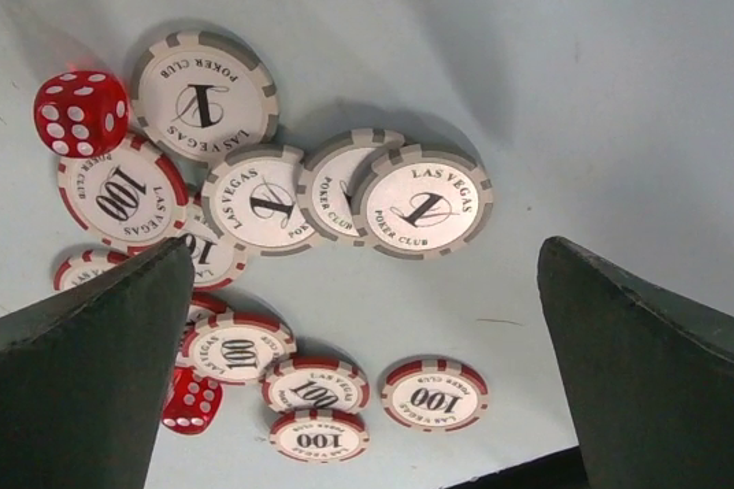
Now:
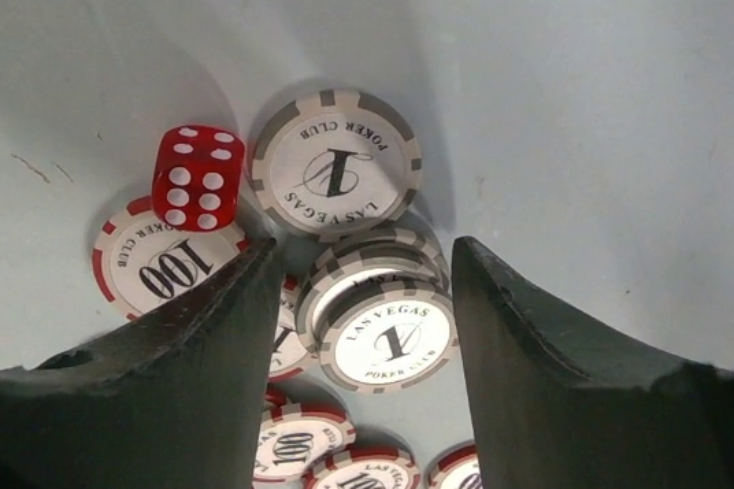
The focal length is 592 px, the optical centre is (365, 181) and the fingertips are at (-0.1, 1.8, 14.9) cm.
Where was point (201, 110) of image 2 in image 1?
[82, 59]
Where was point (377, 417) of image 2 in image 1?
[315, 329]
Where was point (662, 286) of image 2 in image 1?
[567, 202]
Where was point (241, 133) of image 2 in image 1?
[119, 76]
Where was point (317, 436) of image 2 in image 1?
[257, 343]
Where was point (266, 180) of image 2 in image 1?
[147, 117]
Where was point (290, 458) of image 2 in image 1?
[241, 363]
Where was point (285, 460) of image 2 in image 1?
[237, 365]
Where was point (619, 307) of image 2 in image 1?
[525, 224]
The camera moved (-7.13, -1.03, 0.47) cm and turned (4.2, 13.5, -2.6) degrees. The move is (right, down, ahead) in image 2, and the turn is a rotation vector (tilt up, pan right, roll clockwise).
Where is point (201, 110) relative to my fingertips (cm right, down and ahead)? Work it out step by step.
In image 1: (82, 59)
Lens distortion: small
Without the rotation = (82, 59) rotated by (-4.2, -13.5, 2.6) degrees = (-103, 70)
Parallax in x = -103 - 201 = -304 px
Pixels from centre = -103 - 365 = -468 px
Depth = (focal length * move right - pixels from centre * move ahead) / parallax = (592 * (-7.13) - (-468) * 0.47) / (-304) = (-4220.96 - (-219.96)) / (-304) = -4001 / (-304) = 13.2 cm
Right of the camera = (x - centre x) * depth / focal length = (201 - 365) * 13.2 / 592 = -3.7 cm
Down from the camera = (y - centre y) * depth / focal length = (110 - 181) * 13.2 / 592 = -1.6 cm
Offset = (right, down, depth) - fingertips = (-3.7, -1.6, 13.2) - (-0.1, 1.8, 14.9) = (-3.6, -3.4, -1.7) cm
If I closed now, would that point be between the fingertips? no
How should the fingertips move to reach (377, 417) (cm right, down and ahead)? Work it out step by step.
In image 1: (315, 329)
Lens distortion: small
Without the rotation = (315, 329) rotated by (-4.2, -13.5, 2.6) degrees = (158, 379)
Parallax in x = 158 - 377 = -219 px
Pixels from centre = 158 - 365 = -207 px
Depth = (focal length * move right - pixels from centre * move ahead) / parallax = (592 * (-7.13) - (-207) * 0.47) / (-219) = (-4220.96 - (-97.29)) / (-219) = -4123.67 / (-219) = 18.8 cm
Right of the camera = (x - centre x) * depth / focal length = (377 - 365) * 18.8 / 592 = 0.4 cm
Down from the camera = (y - centre y) * depth / focal length = (417 - 181) * 18.8 / 592 = 7.5 cm
Offset = (right, down, depth) - fingertips = (0.4, 7.5, 18.8) - (-0.1, 1.8, 14.9) = (0.5, 5.7, 3.9) cm
If I closed now, would that point be between the fingertips? no
